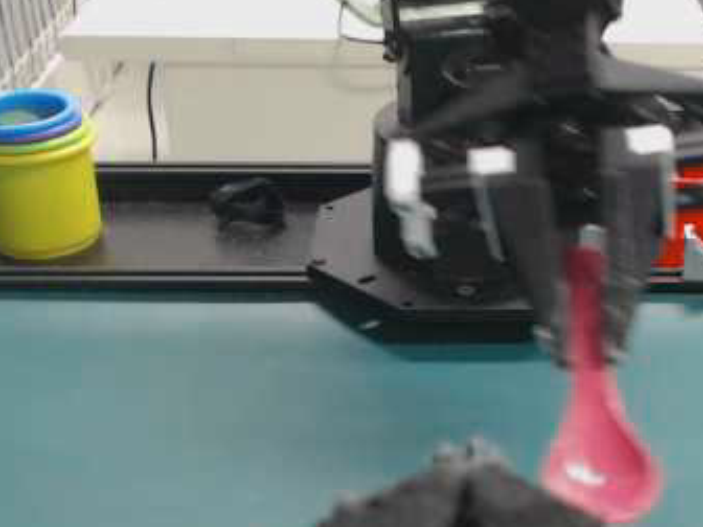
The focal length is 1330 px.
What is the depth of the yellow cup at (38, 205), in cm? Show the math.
True span: about 6.5 cm
Opposite edges: (30, 152), (47, 257)
Apparent span = sqrt((47 - 30)^2 + (257 - 152)^2) = 106 px
Distance from the camera = focal length * true span / apparent span = 1330 * 6.5 / 106 = 81.6 cm
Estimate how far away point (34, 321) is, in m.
0.74
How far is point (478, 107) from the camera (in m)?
0.47
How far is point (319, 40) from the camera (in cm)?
138.4
